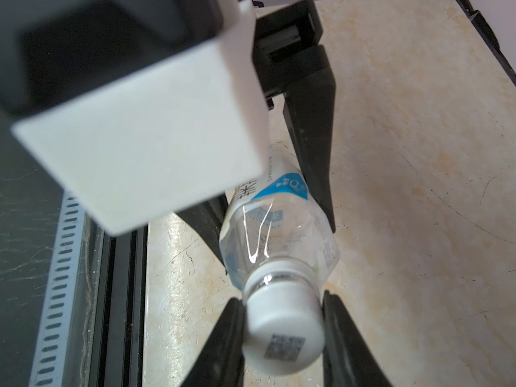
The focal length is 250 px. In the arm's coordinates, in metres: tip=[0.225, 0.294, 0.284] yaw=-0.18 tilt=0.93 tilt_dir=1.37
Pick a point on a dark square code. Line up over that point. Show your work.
Dark square code: pixel (282, 346)
Spot straight below the gripper: (282, 310)
Error right in the image ~ 0.000 m
Error up in the image ~ -0.010 m
Image right, in the arm's axes = (cos(yaw), sin(yaw)) = (cos(-0.18), sin(-0.18)) = (0.984, -0.179)
Image up, in the arm's axes = (-sin(yaw), cos(yaw)) = (0.179, 0.984)
Move = error right * image right + error up * image up = 0.000 * (0.984, -0.179) + (-0.010) * (0.179, 0.984) = (-0.002, -0.010) m
New position = tip + move = (0.225, 0.294) + (-0.002, -0.010) = (0.223, 0.284) m
Distance to move = sqrt((-0.002)**2 + (-0.010)**2) = 0.010 m
Lined up to begin with (within 0.02 m)? 0.010 < 0.02, so yes
